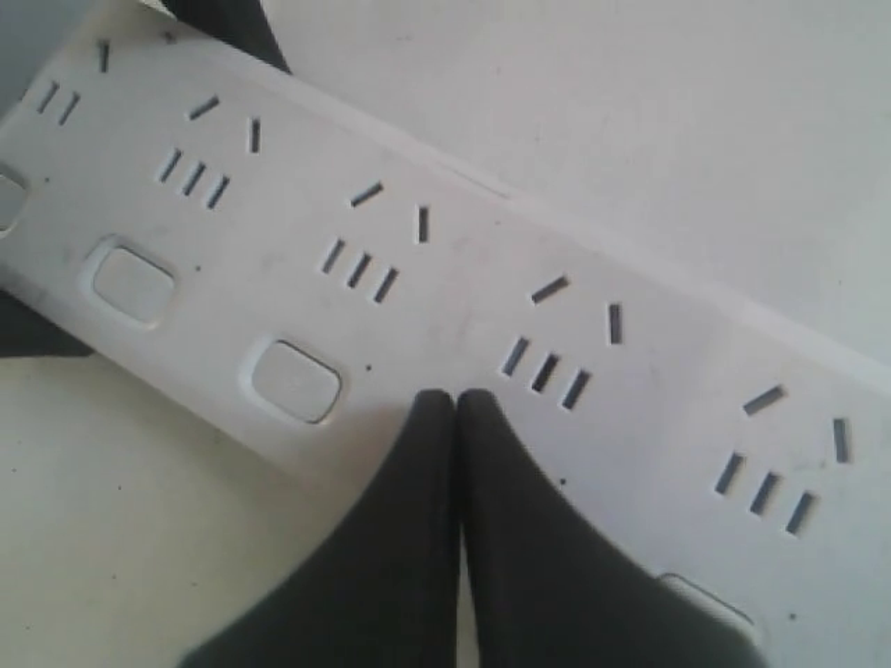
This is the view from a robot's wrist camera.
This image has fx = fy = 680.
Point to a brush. Brush not visible.
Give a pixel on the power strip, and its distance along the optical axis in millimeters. (460, 266), 120 millimeters
